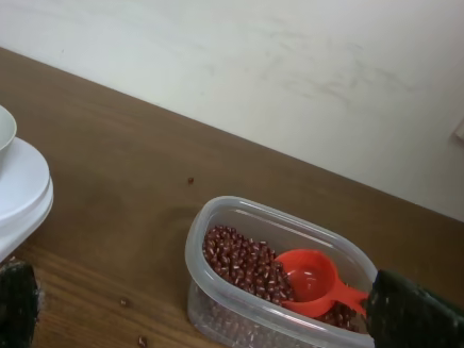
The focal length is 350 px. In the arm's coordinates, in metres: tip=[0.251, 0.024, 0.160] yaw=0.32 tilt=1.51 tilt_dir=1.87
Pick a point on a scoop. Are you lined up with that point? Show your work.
Scoop: pixel (320, 290)
Spot straight below the gripper: below the picture
Error right in the picture ~ 0.137 m
Error up in the picture ~ 0.133 m
Picture right, in the arm's axes = (cos(yaw), sin(yaw)) = (cos(0.32), sin(0.32)) = (0.949, 0.315)
Picture up, in the arm's axes = (-sin(yaw), cos(yaw)) = (-0.315, 0.949)
Move = error right * picture right + error up * picture up = 0.137 * (0.949, 0.315) + 0.133 * (-0.315, 0.949) = (0.088, 0.169) m
Target = tip + move = (0.251, 0.024) + (0.088, 0.169) = (0.339, 0.193) m
Length of the move = sqrt(0.088**2 + 0.169**2) = 0.191 m
Lined up (within 0.02 m)? 0.191 >= 0.02, so no
